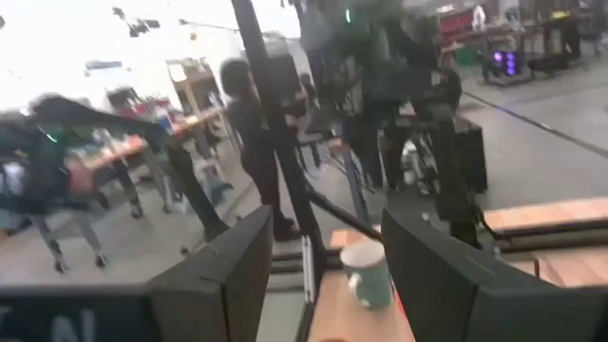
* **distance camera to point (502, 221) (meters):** 0.77
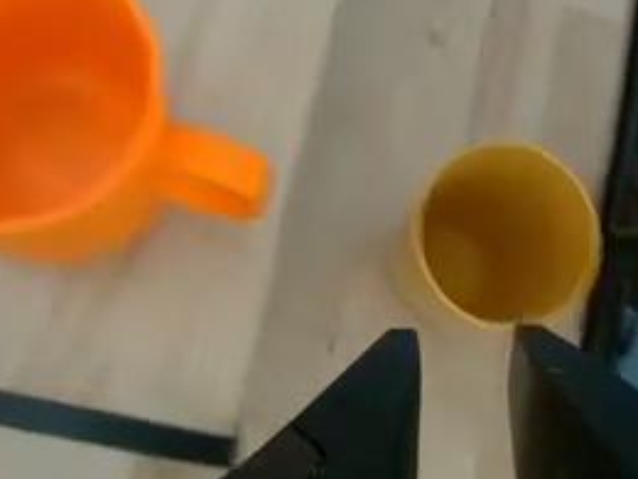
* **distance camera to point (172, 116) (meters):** 0.31
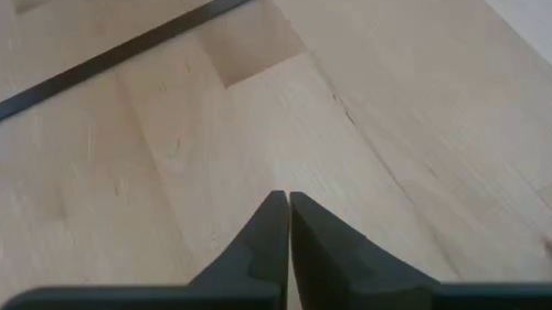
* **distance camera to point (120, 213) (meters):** 0.16
